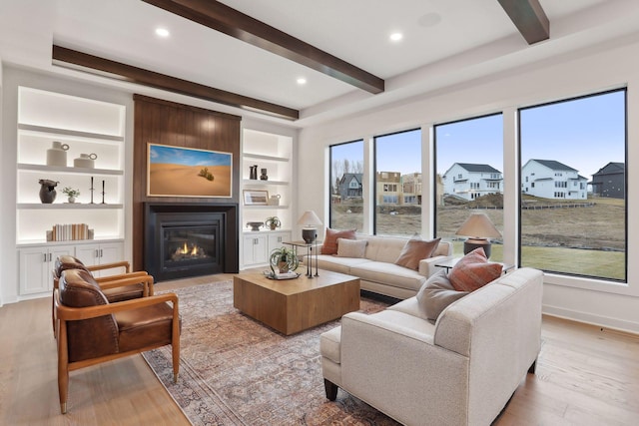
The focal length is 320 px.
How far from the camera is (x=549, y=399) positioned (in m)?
2.18

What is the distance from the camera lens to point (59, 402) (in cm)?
212

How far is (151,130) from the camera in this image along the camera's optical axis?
5.34 metres

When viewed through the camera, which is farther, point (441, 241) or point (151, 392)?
point (441, 241)

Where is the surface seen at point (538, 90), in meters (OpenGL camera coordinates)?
(2.69, 1.51, -3.93)

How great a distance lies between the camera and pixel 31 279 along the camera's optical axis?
4.34 m

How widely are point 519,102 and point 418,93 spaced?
1.49 m

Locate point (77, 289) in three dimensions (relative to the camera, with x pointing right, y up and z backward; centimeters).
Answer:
(-151, -48, -200)

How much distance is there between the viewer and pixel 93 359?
210cm

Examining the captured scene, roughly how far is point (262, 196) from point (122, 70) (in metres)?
3.39

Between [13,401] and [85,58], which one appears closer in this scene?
[13,401]

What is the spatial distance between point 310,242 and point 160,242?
2923 millimetres

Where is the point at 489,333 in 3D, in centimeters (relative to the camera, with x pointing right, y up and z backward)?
(84, -60, -159)

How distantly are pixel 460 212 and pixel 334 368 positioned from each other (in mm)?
3624

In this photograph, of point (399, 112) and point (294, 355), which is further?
point (399, 112)

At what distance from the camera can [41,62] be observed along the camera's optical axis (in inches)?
157

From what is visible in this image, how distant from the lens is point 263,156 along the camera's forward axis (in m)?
6.87

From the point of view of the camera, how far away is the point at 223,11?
3121 mm

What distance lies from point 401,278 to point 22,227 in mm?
5321

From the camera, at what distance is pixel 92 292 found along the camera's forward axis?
2051 millimetres

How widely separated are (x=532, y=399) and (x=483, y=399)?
0.94 metres

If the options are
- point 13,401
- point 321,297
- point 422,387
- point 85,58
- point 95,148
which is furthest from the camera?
point 95,148

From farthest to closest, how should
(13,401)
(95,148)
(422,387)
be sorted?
(95,148)
(13,401)
(422,387)
